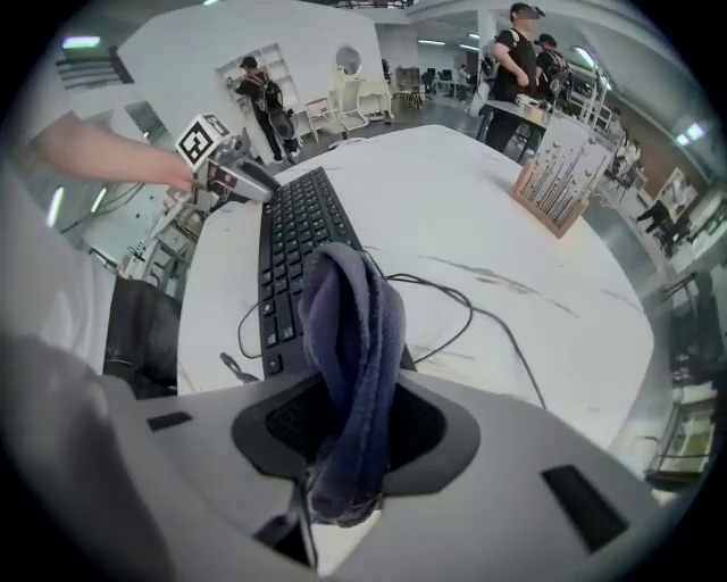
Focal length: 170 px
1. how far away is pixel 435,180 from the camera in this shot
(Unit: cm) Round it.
24 cm
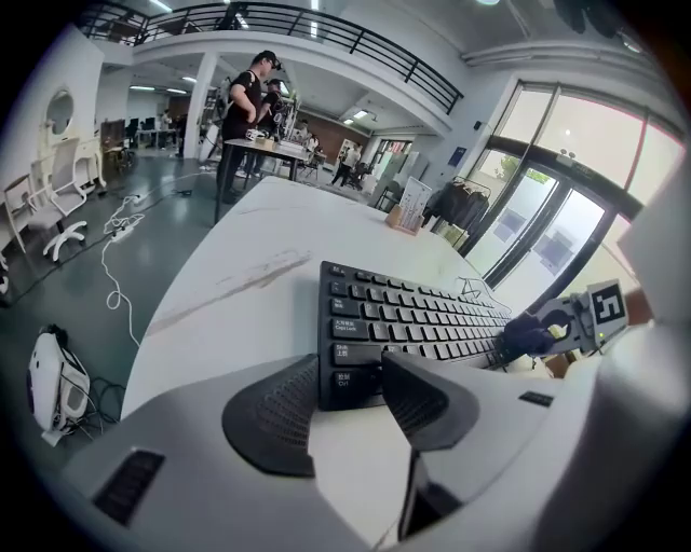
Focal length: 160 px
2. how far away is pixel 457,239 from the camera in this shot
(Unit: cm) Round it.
284 cm
